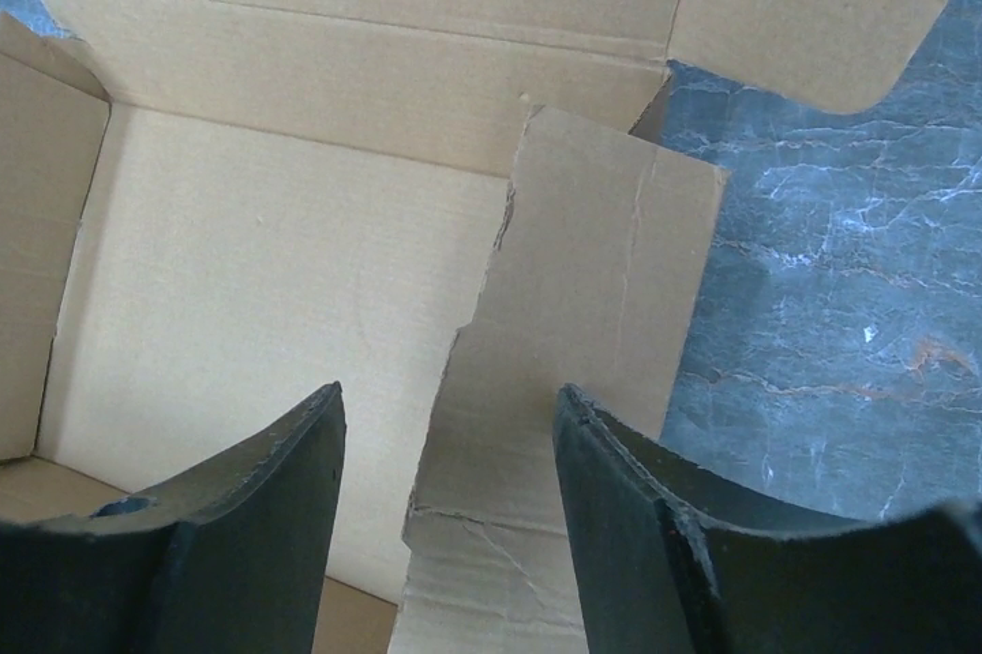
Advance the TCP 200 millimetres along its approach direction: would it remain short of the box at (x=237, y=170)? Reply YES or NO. NO.
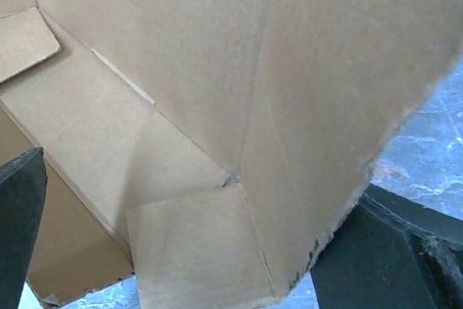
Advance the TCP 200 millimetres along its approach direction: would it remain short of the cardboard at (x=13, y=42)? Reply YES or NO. NO.
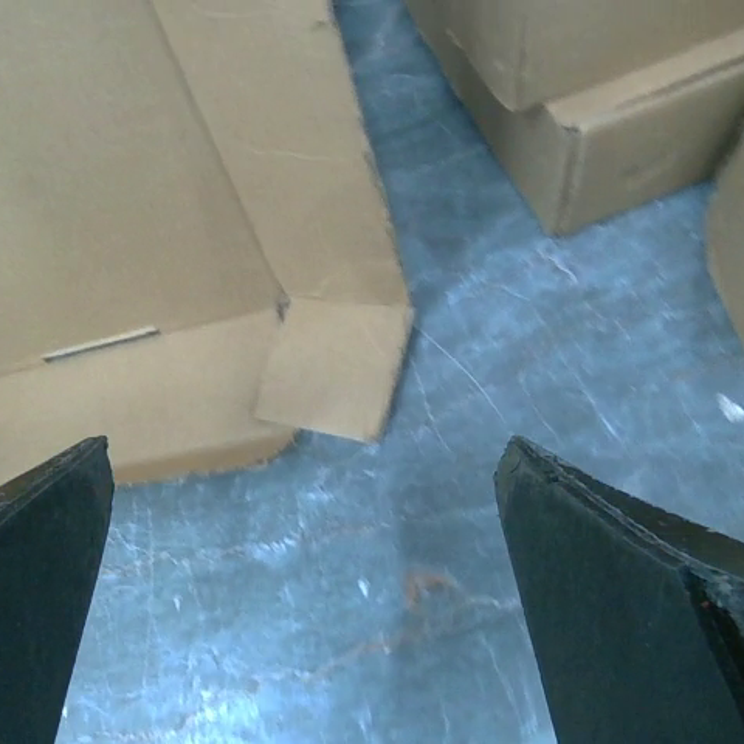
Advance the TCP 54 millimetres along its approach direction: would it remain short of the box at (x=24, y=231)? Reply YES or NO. YES.
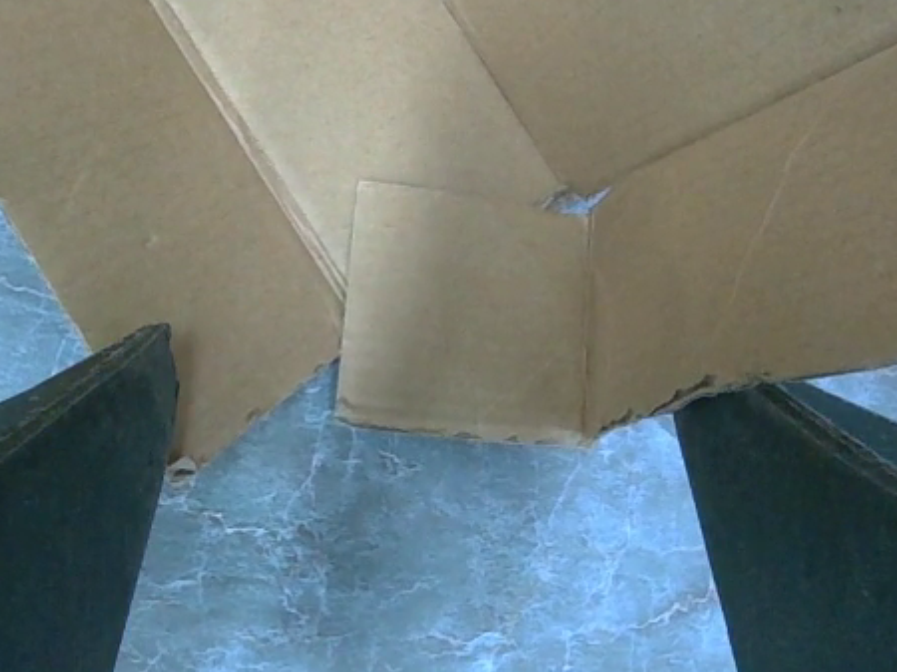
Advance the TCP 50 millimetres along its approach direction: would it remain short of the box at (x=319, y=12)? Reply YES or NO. YES.
